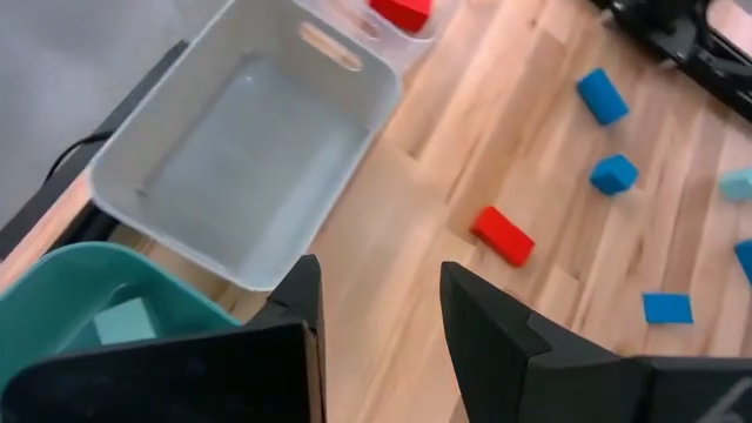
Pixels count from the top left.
Packing a shelf left to right in the order shown in the photo, does the small light teal cube at (734,186) go in before or after the red block at (495,229)?
(A) after
(B) before
(A)
If a finger tracing straight across the picture must touch the red block at (495,229) before the small light teal cube at (734,186), does it start from the left or right?
(A) right
(B) left
(B)
